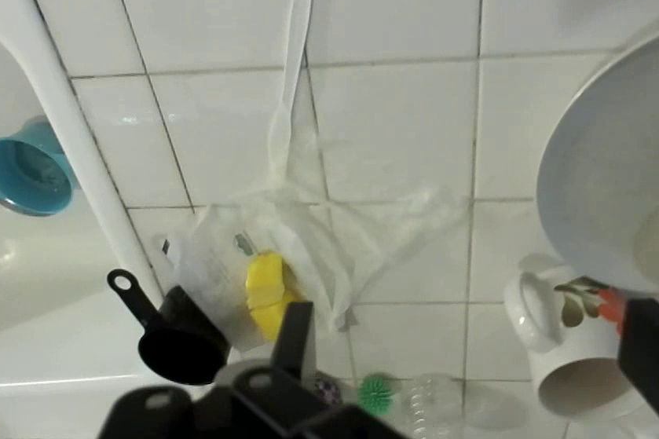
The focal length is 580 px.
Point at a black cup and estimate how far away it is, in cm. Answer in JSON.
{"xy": [181, 345], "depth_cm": 49.4}
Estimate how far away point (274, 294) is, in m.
0.473
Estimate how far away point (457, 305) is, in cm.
50.7
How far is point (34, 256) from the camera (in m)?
0.835
